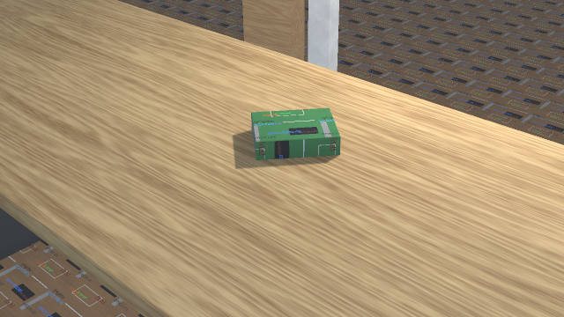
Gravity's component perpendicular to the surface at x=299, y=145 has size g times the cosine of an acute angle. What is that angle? 90 degrees
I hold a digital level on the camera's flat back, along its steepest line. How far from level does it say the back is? 60 degrees
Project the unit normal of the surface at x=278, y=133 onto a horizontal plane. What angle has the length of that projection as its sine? 0 degrees
